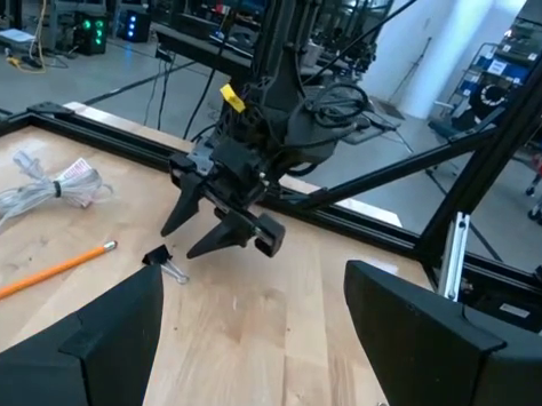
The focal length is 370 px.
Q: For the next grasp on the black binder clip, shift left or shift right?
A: Pretty sure it's left.
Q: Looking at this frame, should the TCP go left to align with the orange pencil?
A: Yes
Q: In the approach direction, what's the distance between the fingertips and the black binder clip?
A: About 30.0 cm.
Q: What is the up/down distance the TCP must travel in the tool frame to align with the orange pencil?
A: Target offset 13.1 cm down.
